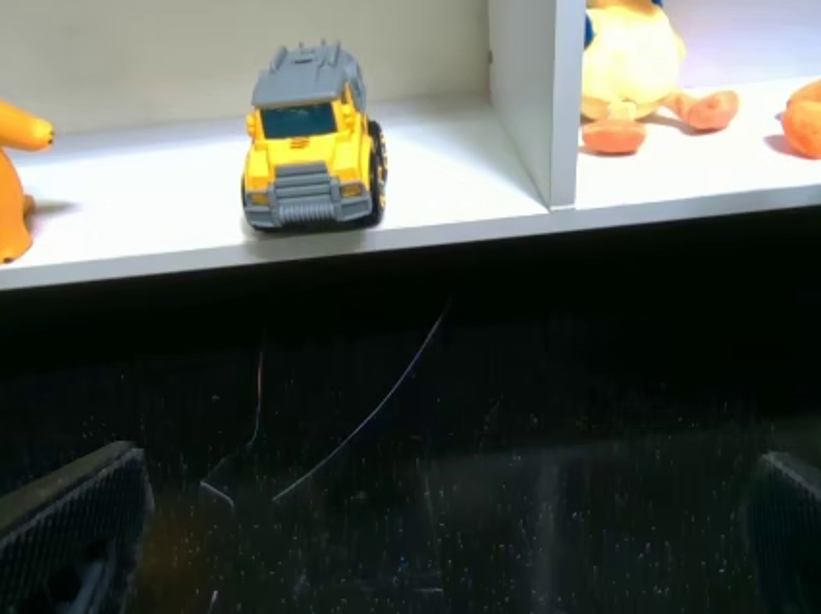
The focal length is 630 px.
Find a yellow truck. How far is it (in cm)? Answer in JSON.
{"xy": [317, 160], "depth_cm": 24.6}
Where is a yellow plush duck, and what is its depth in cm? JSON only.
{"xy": [635, 51], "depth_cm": 33.2}
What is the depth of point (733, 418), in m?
0.305
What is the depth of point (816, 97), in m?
0.315
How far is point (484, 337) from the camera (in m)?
0.375
